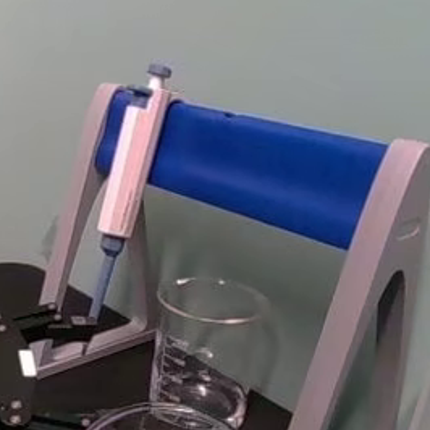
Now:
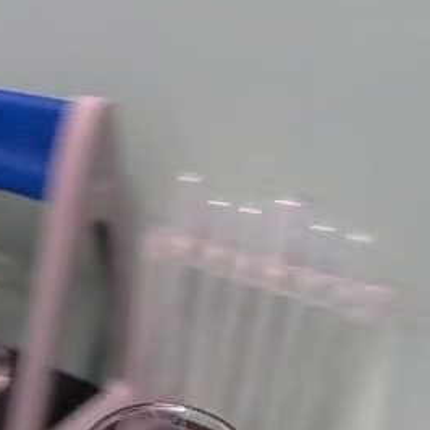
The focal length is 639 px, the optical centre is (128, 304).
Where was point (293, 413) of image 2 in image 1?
out of view
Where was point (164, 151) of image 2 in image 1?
out of view
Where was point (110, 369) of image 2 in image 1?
[357, 424]
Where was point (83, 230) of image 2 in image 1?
[382, 282]
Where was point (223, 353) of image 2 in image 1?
out of view
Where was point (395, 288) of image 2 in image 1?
out of view
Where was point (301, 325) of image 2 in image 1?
out of view
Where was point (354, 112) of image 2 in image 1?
out of view
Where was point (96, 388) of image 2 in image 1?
out of view
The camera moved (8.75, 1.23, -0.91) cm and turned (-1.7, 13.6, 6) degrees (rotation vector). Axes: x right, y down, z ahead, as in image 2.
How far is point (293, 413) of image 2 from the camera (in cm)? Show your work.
Match in image 1: out of view, so can't triangulate
Depth by eye ≈ 49.1 cm
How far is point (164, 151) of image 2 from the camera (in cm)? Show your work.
Match in image 1: out of view, so can't triangulate
Depth by eye ≈ 48.8 cm
